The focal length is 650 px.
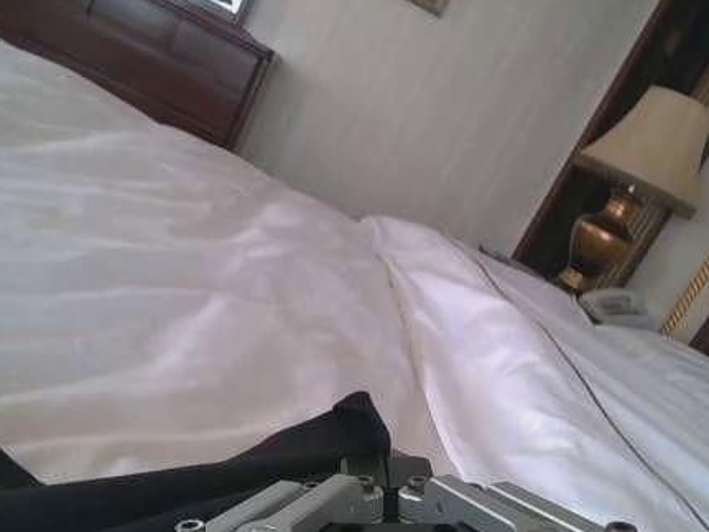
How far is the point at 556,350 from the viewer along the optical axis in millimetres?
700

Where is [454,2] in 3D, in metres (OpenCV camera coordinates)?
(0.480, -1.255, 3.184)

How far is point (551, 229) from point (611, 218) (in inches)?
46.06

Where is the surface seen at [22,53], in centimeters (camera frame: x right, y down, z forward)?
(-64.0, -40.7, 126.4)

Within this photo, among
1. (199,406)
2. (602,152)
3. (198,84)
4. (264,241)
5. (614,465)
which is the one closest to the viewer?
(199,406)

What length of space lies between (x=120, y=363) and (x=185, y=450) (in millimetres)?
99

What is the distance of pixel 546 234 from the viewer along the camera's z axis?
10.935 feet

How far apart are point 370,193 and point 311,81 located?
0.62 m

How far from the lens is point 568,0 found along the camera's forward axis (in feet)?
10.51

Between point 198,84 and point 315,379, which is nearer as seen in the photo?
point 315,379

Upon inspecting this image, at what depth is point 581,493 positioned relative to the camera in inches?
17.71

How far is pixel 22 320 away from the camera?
0.42 meters

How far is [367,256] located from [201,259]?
1.421ft

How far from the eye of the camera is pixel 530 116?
131.21 inches

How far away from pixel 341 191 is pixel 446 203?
21.86 inches

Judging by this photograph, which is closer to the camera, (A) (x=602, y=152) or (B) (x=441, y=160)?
(A) (x=602, y=152)

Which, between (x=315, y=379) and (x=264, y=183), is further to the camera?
(x=264, y=183)

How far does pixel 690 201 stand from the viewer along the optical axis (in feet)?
6.68

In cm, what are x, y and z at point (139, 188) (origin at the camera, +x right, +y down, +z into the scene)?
(-27.2, -9.7, 82.2)

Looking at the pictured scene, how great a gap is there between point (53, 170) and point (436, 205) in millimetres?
2819

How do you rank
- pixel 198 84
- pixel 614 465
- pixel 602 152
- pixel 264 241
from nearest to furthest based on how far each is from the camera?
pixel 614 465, pixel 264 241, pixel 602 152, pixel 198 84

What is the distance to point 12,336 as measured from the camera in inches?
15.91

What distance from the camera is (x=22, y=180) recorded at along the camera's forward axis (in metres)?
0.64
